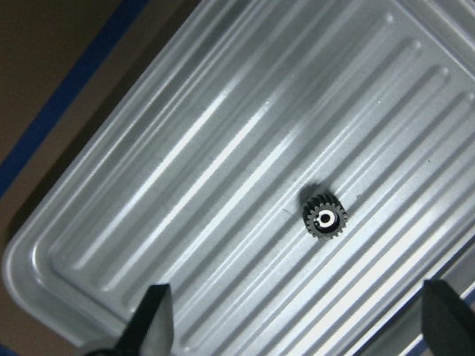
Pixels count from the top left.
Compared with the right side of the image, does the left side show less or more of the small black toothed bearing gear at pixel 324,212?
less
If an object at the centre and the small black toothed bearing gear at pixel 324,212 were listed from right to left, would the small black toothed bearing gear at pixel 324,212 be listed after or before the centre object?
before
